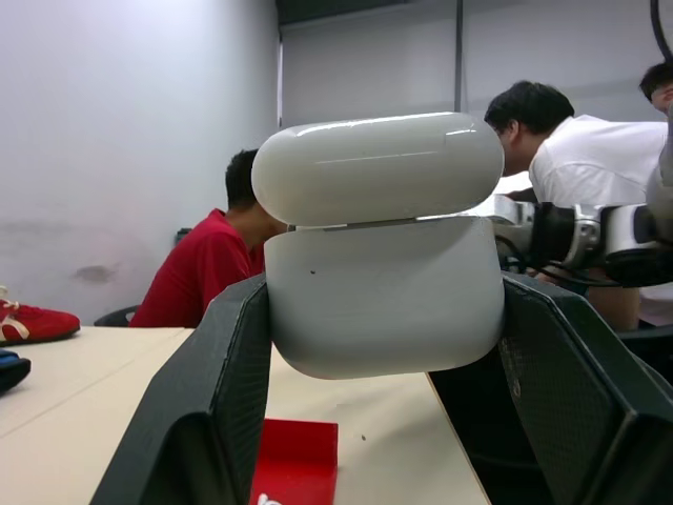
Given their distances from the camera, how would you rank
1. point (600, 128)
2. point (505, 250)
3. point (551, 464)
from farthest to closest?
point (600, 128), point (505, 250), point (551, 464)

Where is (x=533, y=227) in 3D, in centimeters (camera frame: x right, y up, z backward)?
(19.0, 2.8, -39.0)

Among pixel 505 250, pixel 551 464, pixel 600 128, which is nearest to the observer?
pixel 551 464

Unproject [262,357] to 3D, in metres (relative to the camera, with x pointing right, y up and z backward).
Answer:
(-0.015, -0.021, -0.087)

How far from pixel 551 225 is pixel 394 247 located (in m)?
0.354

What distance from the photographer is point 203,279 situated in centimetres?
96.1

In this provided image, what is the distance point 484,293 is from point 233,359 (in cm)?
5.3

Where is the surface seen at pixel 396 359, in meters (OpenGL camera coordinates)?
(0.013, -0.022, -0.088)

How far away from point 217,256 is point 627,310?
2.834ft

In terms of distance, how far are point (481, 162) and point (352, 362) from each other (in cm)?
4.9

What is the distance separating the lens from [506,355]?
0.301 ft

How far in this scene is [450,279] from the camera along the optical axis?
0.088 meters

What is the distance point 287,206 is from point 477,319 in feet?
0.151

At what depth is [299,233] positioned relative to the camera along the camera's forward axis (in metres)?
0.092

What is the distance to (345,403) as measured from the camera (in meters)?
0.444

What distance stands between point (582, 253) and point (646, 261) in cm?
4.9

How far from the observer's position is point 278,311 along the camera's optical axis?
0.299 feet

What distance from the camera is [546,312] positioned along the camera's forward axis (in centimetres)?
7.4

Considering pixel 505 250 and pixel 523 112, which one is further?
pixel 523 112

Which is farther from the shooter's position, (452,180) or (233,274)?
(233,274)

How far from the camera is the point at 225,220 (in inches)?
40.45

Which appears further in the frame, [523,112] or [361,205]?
[523,112]

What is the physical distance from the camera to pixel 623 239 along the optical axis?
13.93 inches
